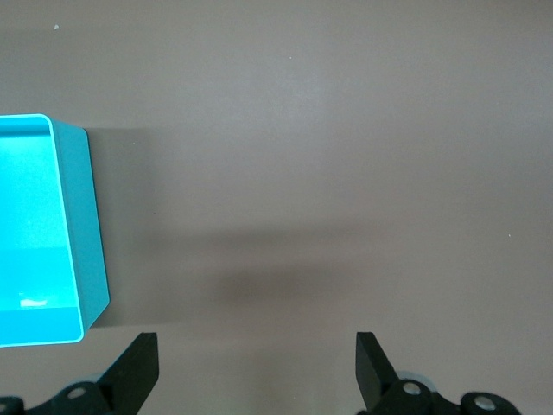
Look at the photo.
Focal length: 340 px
Q1. Locate an open turquoise plastic bin and estimate the distance from the camera (centimeters).
A1. [82, 260], 49 centimeters

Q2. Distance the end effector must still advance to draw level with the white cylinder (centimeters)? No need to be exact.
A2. Not in frame

